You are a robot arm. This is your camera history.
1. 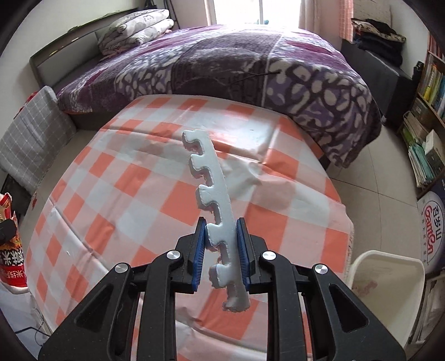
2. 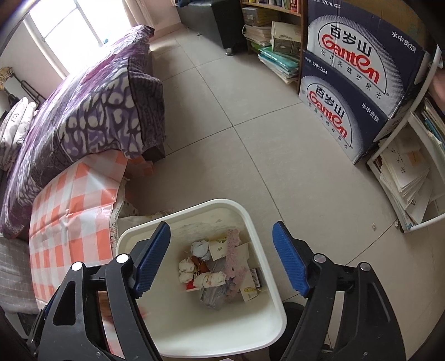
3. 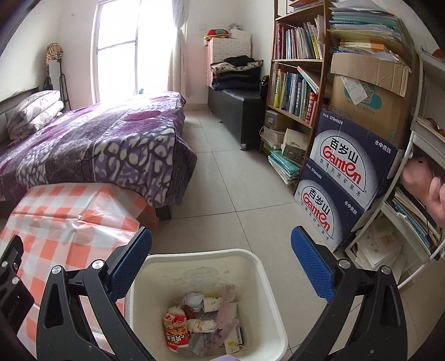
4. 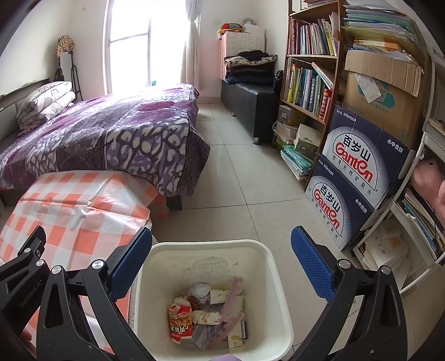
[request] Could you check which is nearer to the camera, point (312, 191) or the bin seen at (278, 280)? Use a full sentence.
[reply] Depth-wise, of point (312, 191) and the bin seen at (278, 280), the nearer is the bin seen at (278, 280).
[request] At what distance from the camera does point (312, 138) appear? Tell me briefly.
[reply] The camera sees point (312, 138) at a depth of 772 mm.
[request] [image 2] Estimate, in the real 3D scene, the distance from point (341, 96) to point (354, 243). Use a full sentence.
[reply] The actual distance between point (341, 96) and point (354, 243) is close to 450 mm.
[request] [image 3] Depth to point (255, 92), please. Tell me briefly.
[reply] The scene depth at point (255, 92) is 1277 mm.
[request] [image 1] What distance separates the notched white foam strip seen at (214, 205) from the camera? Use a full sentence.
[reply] The distance between the lens and the notched white foam strip seen at (214, 205) is 120 mm.
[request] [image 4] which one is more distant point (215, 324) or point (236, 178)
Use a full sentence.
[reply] Of point (215, 324) and point (236, 178), the one with the larger depth is point (236, 178).
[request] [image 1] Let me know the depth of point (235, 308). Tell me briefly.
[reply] The picture puts point (235, 308) at a depth of 90 mm.
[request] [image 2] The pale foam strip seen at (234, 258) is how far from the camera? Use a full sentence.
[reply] By my estimate, the pale foam strip seen at (234, 258) is 367 mm from the camera.
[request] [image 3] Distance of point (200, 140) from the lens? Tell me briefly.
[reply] The distance from the camera to point (200, 140) is 1402 mm.
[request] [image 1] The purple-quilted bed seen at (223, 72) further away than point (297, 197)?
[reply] Yes.
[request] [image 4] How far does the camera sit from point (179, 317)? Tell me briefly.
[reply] Point (179, 317) lies at roughly 283 mm from the camera.
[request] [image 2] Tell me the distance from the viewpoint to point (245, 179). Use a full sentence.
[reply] The estimated depth of point (245, 179) from the camera is 530 mm.
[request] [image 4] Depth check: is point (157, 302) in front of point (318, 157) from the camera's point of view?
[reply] Yes.
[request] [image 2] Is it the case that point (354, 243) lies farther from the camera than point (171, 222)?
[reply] Yes.
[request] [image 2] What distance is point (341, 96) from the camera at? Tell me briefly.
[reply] The range from the camera to point (341, 96) is 379 mm.
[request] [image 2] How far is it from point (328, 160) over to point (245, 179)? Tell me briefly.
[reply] The estimated distance from point (245, 179) to point (328, 160) is 294 mm.
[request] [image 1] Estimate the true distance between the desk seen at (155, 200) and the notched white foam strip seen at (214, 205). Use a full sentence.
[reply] A straight line from the desk seen at (155, 200) to the notched white foam strip seen at (214, 205) would be 156 mm long.
